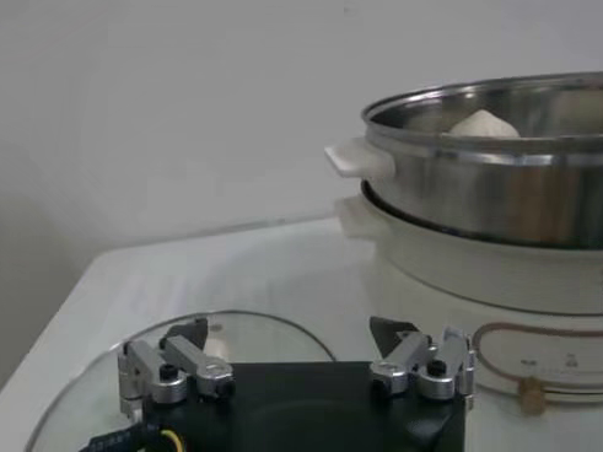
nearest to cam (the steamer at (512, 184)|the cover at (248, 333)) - the steamer
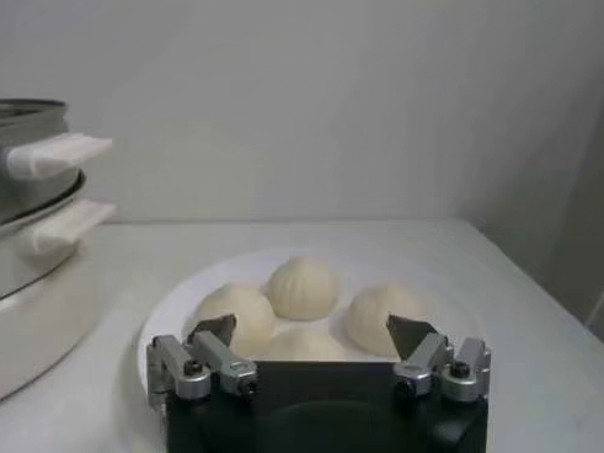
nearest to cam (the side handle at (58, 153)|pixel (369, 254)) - the side handle at (58, 153)
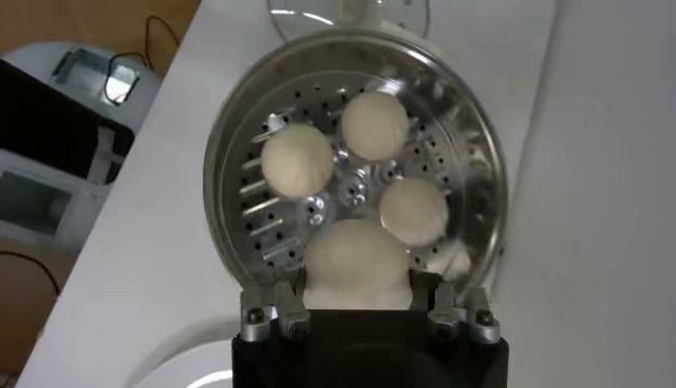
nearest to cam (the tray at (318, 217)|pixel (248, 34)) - the tray at (318, 217)
